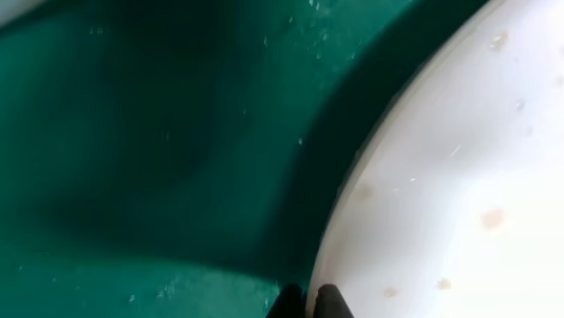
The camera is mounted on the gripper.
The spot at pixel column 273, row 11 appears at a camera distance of 7.8 cm.
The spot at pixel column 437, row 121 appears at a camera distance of 8.9 cm.
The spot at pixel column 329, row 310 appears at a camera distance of 7.6 cm.
